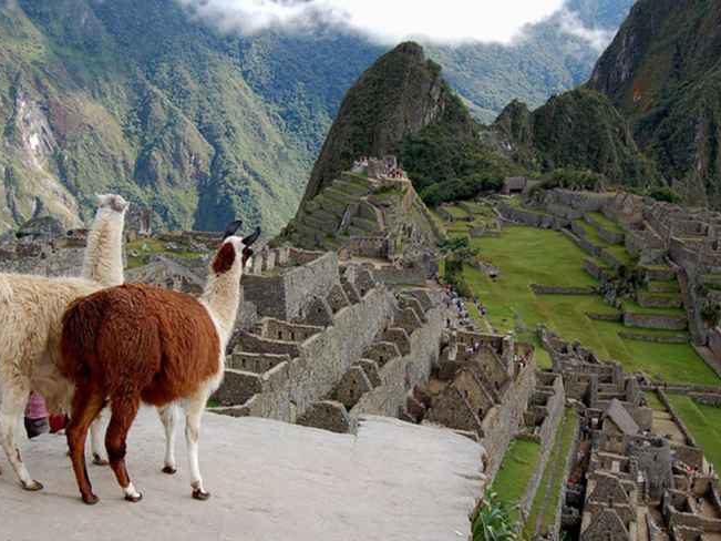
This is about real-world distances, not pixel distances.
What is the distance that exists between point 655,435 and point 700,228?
1178 inches

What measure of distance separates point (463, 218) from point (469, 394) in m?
43.6

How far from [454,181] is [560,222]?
46.9 ft

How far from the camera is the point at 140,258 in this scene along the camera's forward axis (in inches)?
815

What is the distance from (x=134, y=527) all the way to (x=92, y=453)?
102 centimetres

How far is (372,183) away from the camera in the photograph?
51371 mm

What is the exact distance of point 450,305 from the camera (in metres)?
30.0

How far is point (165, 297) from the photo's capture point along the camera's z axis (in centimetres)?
511

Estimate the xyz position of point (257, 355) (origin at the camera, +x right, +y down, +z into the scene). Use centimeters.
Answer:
(-159, 130, 1352)

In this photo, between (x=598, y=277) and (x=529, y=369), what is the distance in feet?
84.3

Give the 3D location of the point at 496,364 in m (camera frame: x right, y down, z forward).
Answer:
(3.25, 2.23, 20.84)

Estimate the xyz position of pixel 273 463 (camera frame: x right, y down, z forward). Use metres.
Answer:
(-0.60, 1.33, 6.02)

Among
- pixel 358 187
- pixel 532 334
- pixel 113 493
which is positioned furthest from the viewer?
pixel 358 187

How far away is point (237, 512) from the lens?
16.7ft

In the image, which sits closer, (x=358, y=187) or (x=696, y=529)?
(x=696, y=529)

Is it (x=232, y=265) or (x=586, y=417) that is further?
(x=586, y=417)

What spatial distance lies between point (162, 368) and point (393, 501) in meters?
1.71

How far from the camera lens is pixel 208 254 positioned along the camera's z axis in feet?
71.6

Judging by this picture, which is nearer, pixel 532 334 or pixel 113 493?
pixel 113 493

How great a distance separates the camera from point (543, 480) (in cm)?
1936

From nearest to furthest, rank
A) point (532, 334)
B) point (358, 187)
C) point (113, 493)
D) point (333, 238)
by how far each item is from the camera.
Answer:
1. point (113, 493)
2. point (532, 334)
3. point (333, 238)
4. point (358, 187)

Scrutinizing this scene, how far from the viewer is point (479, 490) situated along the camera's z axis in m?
5.91

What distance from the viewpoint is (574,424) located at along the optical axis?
949 inches
